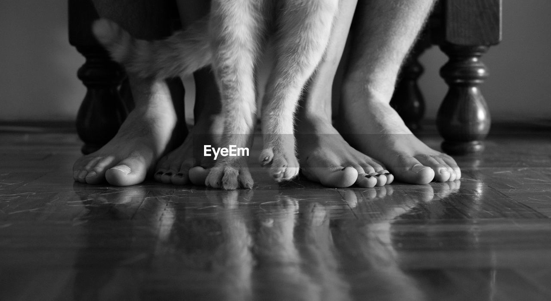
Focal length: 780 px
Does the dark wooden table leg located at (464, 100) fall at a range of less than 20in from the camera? no
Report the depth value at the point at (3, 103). 56.4in
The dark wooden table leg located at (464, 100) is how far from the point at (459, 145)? 2.5in
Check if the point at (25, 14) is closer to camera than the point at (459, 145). no
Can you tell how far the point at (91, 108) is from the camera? 43.3in
